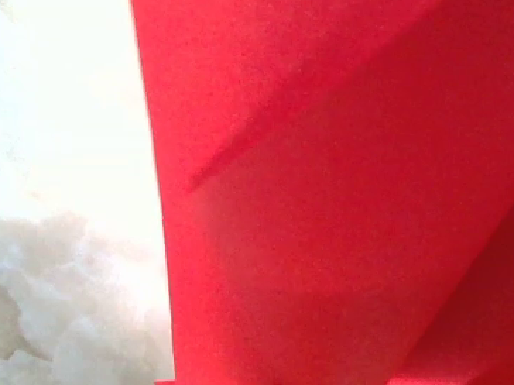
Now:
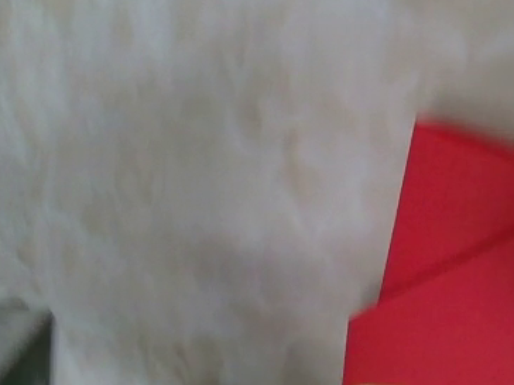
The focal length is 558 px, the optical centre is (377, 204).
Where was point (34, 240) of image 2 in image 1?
out of view
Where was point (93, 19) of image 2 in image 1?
out of view
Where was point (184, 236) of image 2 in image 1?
out of view
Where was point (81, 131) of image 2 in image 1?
out of view
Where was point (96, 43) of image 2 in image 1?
out of view
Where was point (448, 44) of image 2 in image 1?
out of view
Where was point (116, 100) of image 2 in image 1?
out of view
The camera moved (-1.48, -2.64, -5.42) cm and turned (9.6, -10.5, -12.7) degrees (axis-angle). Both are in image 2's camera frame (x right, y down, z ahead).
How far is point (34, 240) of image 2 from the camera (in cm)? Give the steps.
Same point in image 1: out of view, so can't triangulate
Estimated depth ≈ 34.3 cm
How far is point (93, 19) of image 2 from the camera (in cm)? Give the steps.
Same point in image 1: out of view, so can't triangulate
Estimated depth ≈ 25.0 cm
